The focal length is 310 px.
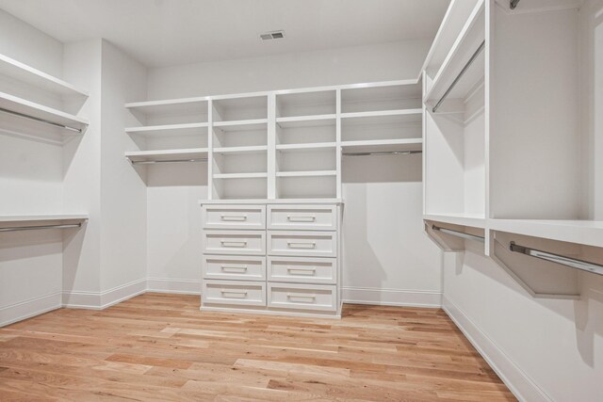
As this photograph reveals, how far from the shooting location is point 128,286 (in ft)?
10.6

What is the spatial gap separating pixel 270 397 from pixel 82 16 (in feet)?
10.7

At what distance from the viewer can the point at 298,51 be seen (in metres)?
3.19

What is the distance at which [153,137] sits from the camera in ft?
11.6

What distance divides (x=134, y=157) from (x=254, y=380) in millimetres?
2655

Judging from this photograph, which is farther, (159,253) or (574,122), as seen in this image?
(159,253)

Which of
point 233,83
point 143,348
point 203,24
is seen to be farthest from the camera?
point 233,83

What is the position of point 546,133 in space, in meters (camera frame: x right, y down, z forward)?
(0.92, -0.25, 1.15)

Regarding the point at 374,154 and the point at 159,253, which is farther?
the point at 159,253

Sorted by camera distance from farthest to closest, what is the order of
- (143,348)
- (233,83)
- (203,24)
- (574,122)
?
(233,83)
(203,24)
(143,348)
(574,122)

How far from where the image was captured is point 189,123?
3365 mm

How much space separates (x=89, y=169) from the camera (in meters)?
2.94

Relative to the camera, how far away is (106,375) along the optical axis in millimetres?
1758

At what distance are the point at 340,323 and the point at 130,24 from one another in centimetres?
317

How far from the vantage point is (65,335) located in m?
2.31

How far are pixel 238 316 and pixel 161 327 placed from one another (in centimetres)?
62

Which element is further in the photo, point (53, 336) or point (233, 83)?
point (233, 83)

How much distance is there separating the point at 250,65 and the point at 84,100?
166 cm

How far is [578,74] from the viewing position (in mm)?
1143

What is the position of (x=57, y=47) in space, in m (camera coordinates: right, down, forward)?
(-2.36, -1.49, 2.98)

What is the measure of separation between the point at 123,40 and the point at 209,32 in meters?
0.88

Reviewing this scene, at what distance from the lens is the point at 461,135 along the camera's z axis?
7.42ft

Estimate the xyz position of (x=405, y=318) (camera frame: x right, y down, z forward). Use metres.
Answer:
(0.89, 1.01, 2.63)
